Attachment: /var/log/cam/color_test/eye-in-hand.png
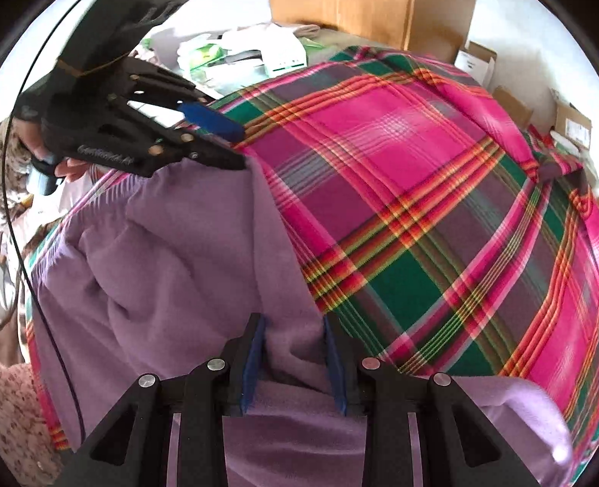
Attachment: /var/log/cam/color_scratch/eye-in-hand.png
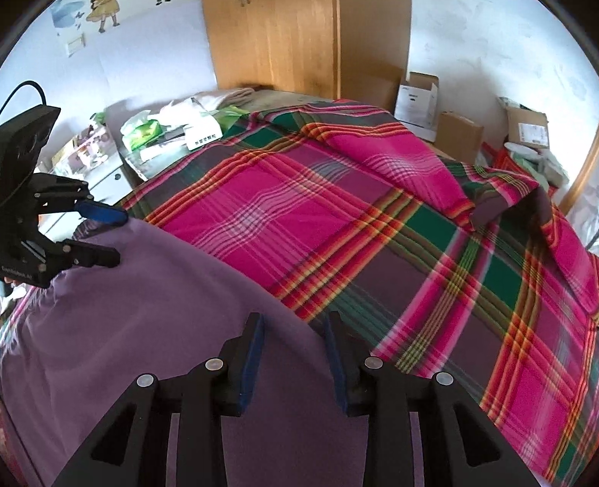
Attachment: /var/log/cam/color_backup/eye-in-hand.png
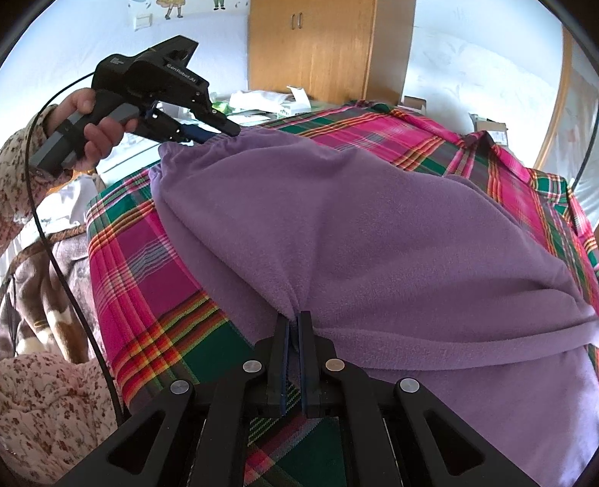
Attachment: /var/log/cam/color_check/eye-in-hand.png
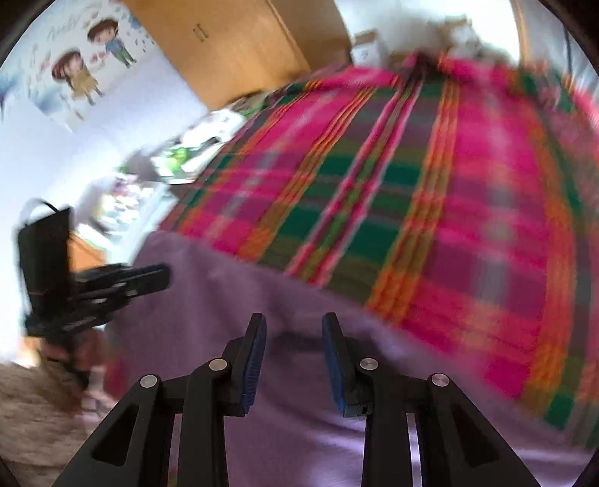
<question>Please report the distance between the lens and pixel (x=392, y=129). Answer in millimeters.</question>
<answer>246 mm.</answer>
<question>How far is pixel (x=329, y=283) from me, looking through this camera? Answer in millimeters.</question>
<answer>176 mm.</answer>
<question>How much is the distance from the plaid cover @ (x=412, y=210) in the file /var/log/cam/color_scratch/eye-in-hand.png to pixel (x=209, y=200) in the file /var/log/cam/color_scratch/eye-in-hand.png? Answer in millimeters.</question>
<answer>171 mm.</answer>
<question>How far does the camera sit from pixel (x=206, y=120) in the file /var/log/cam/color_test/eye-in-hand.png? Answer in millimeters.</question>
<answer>159 mm.</answer>
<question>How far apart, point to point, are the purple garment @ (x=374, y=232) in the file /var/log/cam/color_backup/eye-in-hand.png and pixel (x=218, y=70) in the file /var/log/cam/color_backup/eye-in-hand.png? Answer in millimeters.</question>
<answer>1485 mm.</answer>
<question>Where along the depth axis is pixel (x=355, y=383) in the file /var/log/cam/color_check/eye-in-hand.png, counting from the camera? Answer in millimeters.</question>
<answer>69 mm.</answer>
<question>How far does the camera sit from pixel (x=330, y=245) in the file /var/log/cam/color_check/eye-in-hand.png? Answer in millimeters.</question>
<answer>194 mm.</answer>
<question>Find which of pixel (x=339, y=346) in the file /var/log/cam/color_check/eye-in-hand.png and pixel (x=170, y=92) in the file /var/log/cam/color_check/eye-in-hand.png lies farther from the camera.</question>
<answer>Pixel (x=170, y=92) in the file /var/log/cam/color_check/eye-in-hand.png.</answer>
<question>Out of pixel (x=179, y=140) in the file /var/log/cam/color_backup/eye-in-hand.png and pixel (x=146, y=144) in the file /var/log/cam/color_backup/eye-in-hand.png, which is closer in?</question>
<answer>Pixel (x=179, y=140) in the file /var/log/cam/color_backup/eye-in-hand.png.</answer>
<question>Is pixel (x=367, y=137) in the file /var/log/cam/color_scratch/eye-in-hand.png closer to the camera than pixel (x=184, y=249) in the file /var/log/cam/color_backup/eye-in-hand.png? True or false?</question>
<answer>False.</answer>
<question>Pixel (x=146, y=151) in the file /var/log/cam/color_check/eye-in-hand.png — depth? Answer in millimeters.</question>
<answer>1090 mm.</answer>
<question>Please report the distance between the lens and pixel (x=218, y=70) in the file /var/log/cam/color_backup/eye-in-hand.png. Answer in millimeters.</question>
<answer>1075 mm.</answer>
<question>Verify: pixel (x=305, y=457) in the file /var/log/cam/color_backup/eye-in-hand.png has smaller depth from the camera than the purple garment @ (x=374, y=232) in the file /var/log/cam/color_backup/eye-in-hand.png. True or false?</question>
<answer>True.</answer>
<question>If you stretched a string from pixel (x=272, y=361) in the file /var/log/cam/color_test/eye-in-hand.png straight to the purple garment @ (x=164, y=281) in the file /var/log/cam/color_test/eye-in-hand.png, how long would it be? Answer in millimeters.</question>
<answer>77 mm.</answer>
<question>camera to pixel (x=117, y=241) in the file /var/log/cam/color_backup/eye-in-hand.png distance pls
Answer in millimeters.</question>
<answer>170 mm.</answer>
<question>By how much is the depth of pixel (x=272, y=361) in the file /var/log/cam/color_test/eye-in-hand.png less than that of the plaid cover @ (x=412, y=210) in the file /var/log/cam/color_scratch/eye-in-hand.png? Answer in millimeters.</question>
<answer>74 mm.</answer>
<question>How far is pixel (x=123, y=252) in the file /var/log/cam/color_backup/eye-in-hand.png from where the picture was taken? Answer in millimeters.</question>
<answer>162 mm.</answer>
